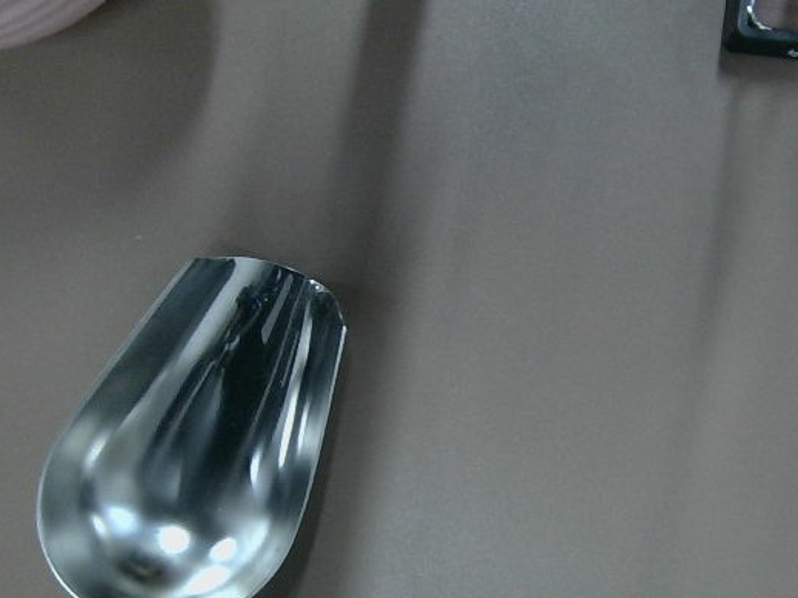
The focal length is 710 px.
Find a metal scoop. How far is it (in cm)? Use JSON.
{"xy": [179, 474], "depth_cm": 27.7}
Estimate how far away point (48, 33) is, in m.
0.280
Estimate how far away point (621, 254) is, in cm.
30.9
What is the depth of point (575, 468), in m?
0.312
